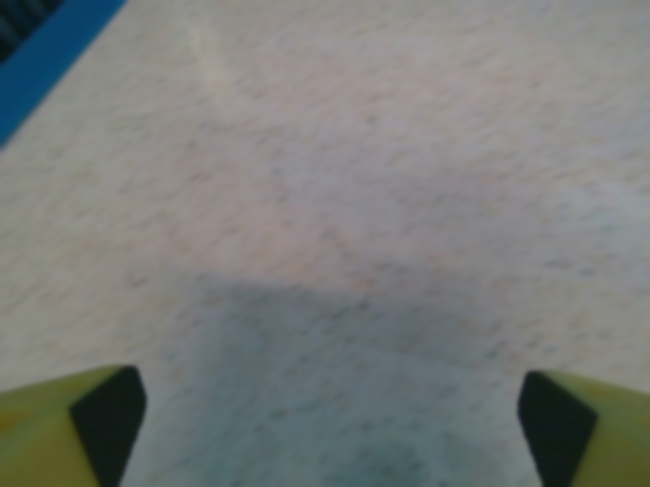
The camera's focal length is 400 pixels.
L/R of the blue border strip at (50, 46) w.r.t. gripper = left
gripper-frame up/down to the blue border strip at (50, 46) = up: 7.1 cm
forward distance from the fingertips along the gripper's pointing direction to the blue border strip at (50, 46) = 27.6 cm
